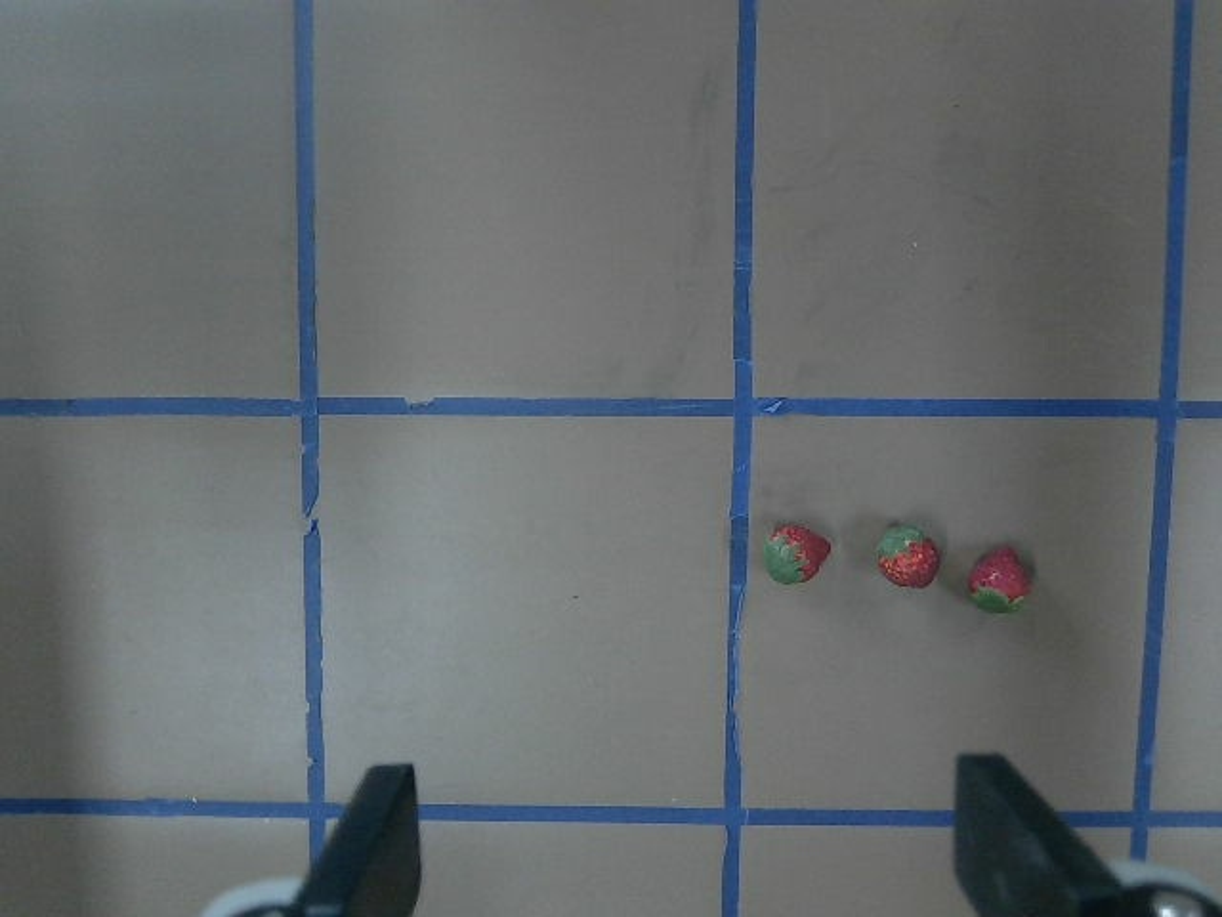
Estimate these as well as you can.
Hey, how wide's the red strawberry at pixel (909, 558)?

3.1 centimeters

